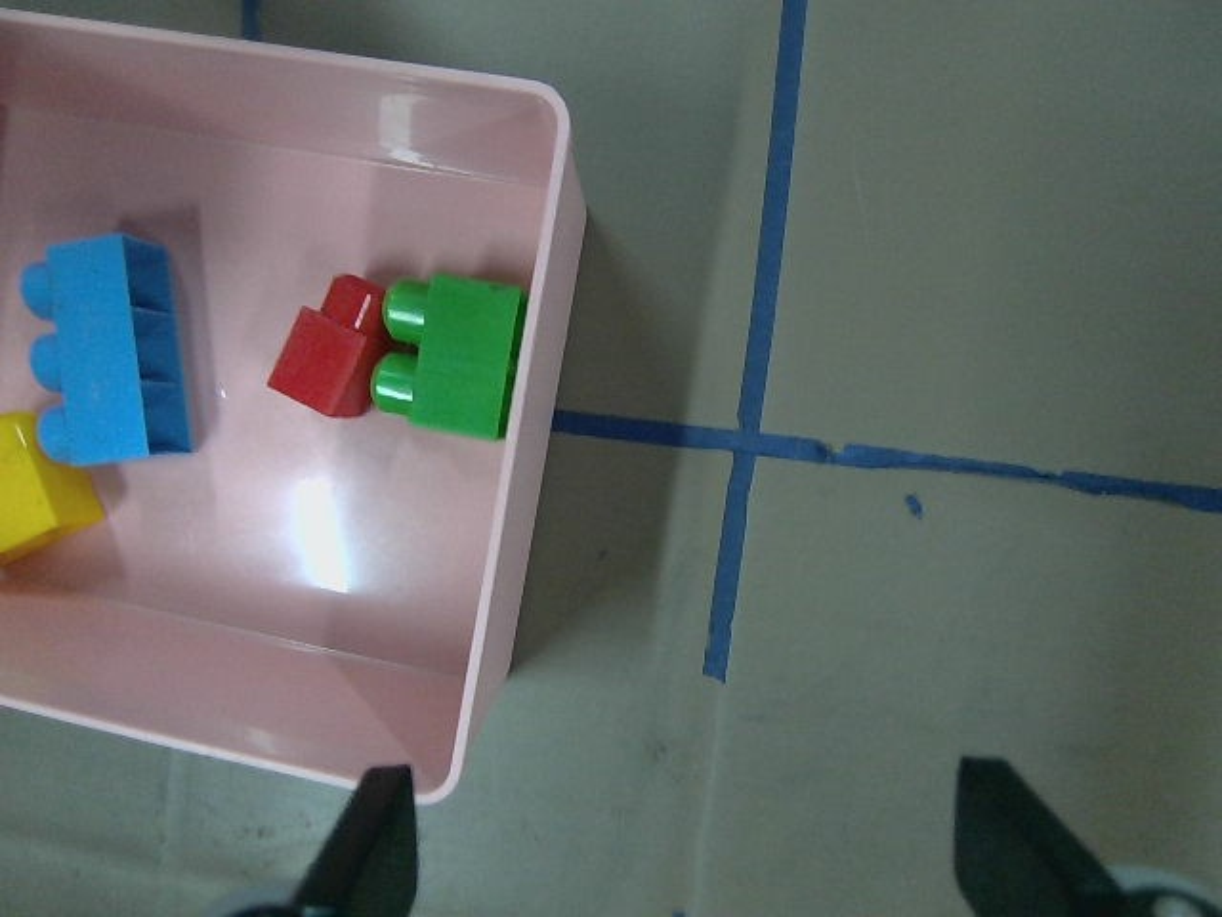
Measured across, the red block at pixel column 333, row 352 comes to 36 mm.
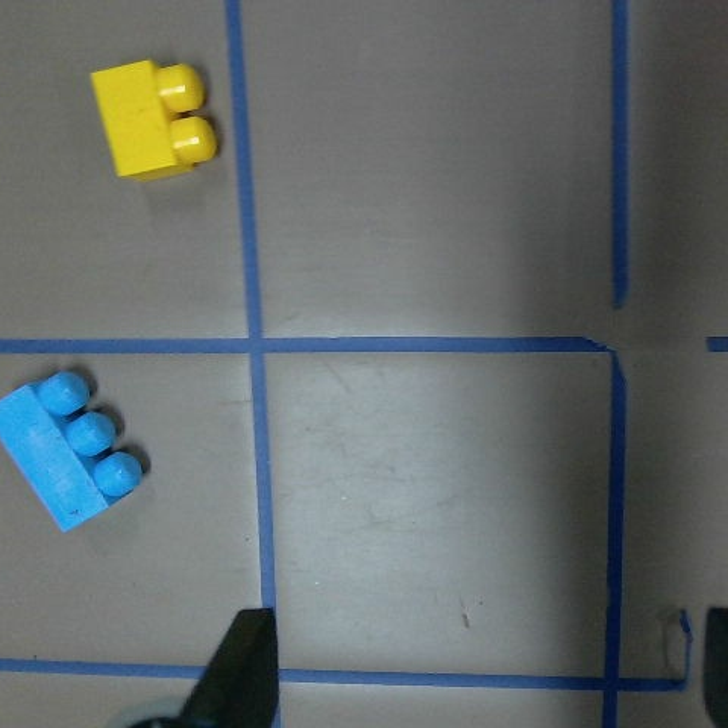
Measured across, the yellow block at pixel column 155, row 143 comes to 55 mm.
